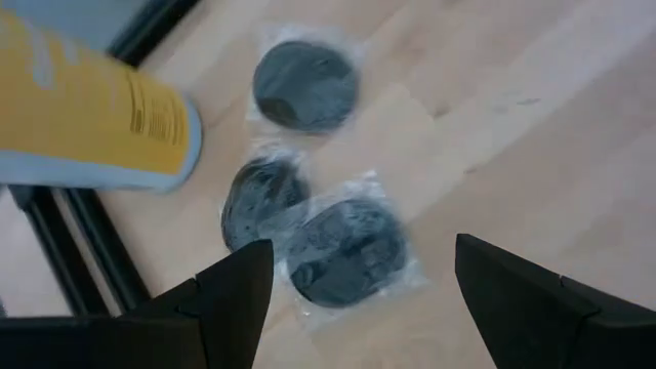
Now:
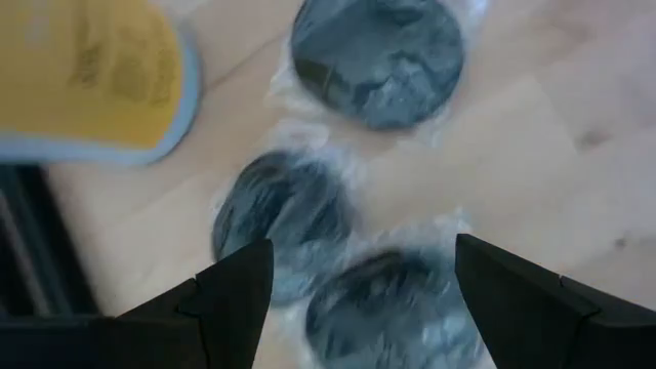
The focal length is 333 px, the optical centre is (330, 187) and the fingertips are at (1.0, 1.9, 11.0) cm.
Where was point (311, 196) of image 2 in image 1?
[279, 180]
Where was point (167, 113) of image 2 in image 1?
[182, 148]
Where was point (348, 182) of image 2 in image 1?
[302, 167]
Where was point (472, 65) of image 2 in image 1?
[363, 82]
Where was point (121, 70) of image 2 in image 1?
[154, 123]
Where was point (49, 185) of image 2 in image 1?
[109, 214]
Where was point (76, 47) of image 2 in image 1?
[130, 112]
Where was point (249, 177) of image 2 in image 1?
[239, 179]
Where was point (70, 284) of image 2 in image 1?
[129, 280]
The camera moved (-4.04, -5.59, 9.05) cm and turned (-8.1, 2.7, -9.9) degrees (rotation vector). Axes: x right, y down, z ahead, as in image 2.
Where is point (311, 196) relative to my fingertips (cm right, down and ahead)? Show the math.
In image 1: (279, 180)
Lens distortion: small
With the camera's turn undone = (279, 180) rotated by (8.1, -2.7, 9.9) degrees = (268, 122)
Shift in y = 122 - 196 = -74 px
Pixels from centre = 122 - 187 = -65 px
Depth = (focal length · move down - pixels from centre · move ahead) / shift = (333 · (-5.59) - (-65) · 9.05) / (-74) = (-1861.47 - (-588.25)) / (-74) = -1273.22 / (-74) = 17.2 cm
Right of the camera = (x - centre x) · depth / focal length = (311 - 330) · 17.2 / 333 = -1.0 cm
Down from the camera = (y - centre y) · depth / focal length = (196 - 187) · 17.2 / 333 = 0.5 cm
From the fingertips = (right, down, depth) - fingertips = (-1.0, 0.5, 17.2) - (1.0, 1.9, 11.0) = (-2.0, -1.4, 6.2) cm
Would closing now pinch that exact spot? no
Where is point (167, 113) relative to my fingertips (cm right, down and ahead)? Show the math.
In image 1: (182, 148)
Lens distortion: small
With the camera's turn undone = (182, 148) rotated by (8.1, -2.7, 9.9) degrees = (171, 70)
Shift in y = 70 - 113 = -43 px
Pixels from centre = 70 - 187 = -117 px
Depth = (focal length · move down - pixels from centre · move ahead) / shift = (333 · (-5.59) - (-117) · 9.05) / (-43) = (-1861.47 - (-1058.85)) / (-43) = -802.62 / (-43) = 18.7 cm
Right of the camera = (x - centre x) · depth / focal length = (167 - 330) · 18.7 / 333 = -9.2 cm
Down from the camera = (y - centre y) · depth / focal length = (113 - 187) · 18.7 / 333 = -4.2 cm
From the fingertips = (right, down, depth) - fingertips = (-9.2, -4.2, 18.7) - (1.0, 1.9, 11.0) = (-10.2, -6.1, 7.7) cm
Would closing now pinch that exact spot? no
